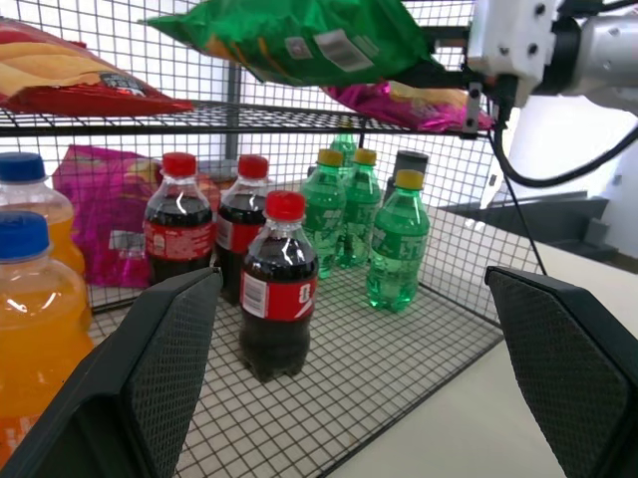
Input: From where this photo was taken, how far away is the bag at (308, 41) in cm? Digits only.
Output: 25.0
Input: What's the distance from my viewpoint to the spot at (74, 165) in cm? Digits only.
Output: 46.4
